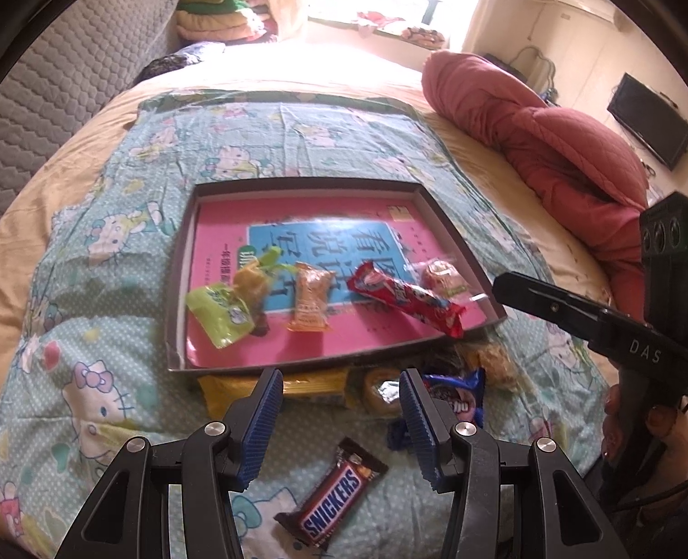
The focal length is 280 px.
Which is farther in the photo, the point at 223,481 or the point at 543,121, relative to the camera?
the point at 543,121

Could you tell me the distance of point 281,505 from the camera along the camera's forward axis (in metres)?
0.142

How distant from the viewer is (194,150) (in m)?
0.376

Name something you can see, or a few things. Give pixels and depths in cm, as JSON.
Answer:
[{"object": "yellow packet", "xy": [313, 386], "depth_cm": 18.0}, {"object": "round pastry", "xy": [378, 392], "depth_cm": 18.9}, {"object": "orange packet", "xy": [311, 300], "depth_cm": 22.4}, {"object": "red quilt", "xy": [554, 140], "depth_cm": 50.0}, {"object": "long red bar", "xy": [408, 300], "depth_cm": 23.9}, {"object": "shallow grey tray", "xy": [181, 281], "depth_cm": 22.0}]

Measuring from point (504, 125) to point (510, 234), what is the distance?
449mm

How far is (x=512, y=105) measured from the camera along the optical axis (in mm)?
589

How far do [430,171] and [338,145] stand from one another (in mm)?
177

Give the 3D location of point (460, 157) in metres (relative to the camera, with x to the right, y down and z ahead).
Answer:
(0.267, -0.286, 0.568)

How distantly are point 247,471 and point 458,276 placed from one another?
0.240 metres

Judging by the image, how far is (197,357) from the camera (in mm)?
188

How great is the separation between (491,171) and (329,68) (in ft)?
2.458

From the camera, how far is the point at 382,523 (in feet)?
0.464

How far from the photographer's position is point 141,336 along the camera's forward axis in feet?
0.637

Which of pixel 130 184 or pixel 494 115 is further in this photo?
pixel 494 115

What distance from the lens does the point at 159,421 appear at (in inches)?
5.82

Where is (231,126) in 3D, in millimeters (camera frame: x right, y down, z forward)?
(-206, -288, 438)

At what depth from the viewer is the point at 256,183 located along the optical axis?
0.313 m
